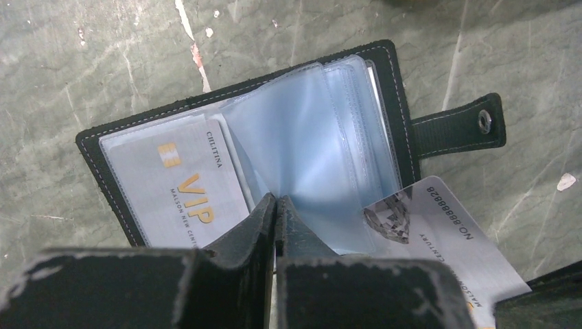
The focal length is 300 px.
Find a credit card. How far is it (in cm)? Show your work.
Location: (170, 164)
Edges: (126, 202), (233, 166)
Span in the image = √((233 - 126)² + (202 - 166)²) = 113 px
True span ≈ 6.0 cm
Depth = focal length · true span / span in the image = 300 · 6.0 / 113 = 15.9 cm
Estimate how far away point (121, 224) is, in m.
0.16
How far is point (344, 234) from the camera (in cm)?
14.9
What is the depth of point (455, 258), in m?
0.12
